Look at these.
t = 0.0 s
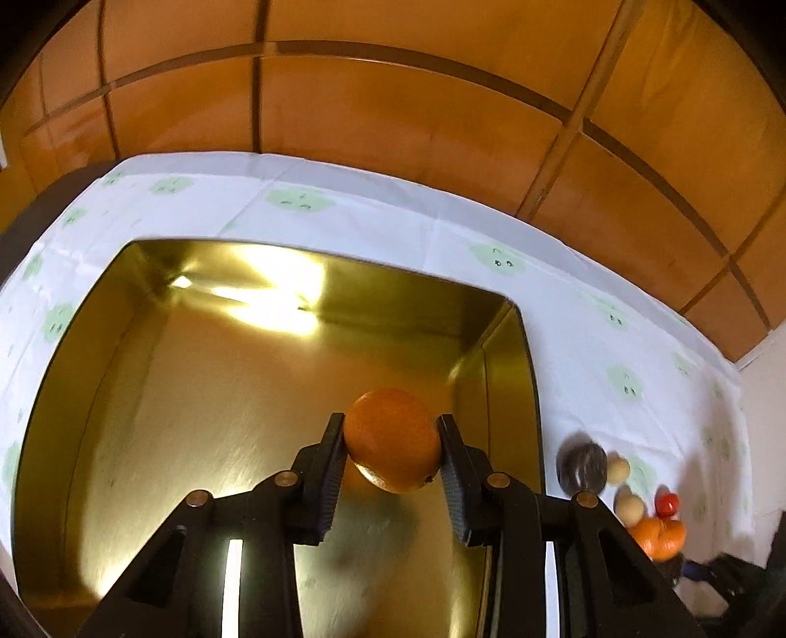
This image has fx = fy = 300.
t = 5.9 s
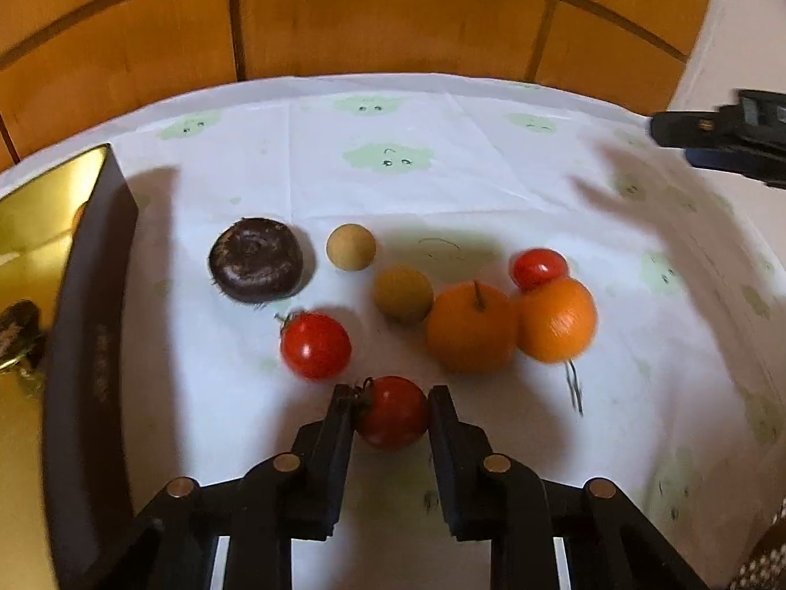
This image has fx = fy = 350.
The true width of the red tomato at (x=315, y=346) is 2.9 cm.
